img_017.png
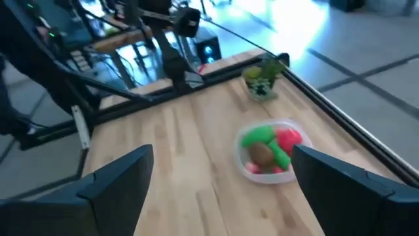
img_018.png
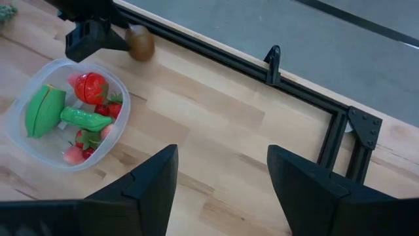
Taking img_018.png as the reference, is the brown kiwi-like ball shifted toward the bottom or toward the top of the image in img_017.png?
Toward the bottom
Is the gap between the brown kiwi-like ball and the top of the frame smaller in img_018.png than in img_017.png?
Yes
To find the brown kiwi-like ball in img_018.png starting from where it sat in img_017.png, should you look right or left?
Left
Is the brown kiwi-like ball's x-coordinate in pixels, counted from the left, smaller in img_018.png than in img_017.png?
Yes
